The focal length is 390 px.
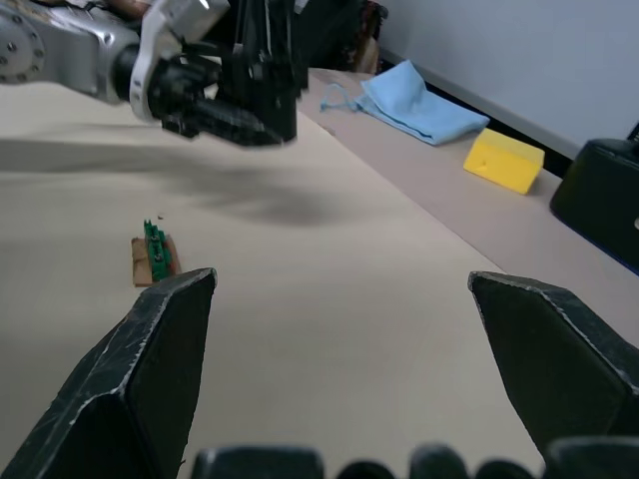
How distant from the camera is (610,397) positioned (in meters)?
0.060

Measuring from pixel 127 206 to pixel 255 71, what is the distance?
0.476ft

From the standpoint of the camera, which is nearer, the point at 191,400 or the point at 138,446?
the point at 138,446

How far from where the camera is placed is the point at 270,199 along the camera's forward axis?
368mm

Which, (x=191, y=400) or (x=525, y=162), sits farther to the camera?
(x=525, y=162)

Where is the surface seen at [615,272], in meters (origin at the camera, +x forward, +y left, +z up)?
(0.427, -0.319, -0.035)

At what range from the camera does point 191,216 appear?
12.47 inches

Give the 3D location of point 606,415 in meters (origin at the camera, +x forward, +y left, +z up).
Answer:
(0.061, -0.044, -0.027)

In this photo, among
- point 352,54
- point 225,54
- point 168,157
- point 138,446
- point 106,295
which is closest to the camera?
point 138,446

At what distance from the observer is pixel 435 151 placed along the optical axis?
24.39 inches

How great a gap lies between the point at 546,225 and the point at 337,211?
286 mm

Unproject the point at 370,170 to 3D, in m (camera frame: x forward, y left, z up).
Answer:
(0.489, -0.060, 0.087)

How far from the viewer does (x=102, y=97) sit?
12.49 inches

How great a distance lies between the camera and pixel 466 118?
743mm

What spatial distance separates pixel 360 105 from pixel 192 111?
0.463 meters

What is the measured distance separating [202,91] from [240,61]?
42 millimetres

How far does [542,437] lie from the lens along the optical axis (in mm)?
77

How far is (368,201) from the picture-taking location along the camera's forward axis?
1.374ft

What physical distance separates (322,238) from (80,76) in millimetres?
233

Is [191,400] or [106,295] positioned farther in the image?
[106,295]

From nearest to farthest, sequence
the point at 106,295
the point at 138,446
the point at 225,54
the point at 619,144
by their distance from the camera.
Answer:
the point at 138,446 → the point at 106,295 → the point at 225,54 → the point at 619,144

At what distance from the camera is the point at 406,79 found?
0.737 m

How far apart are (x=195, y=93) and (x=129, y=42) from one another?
0.234 feet
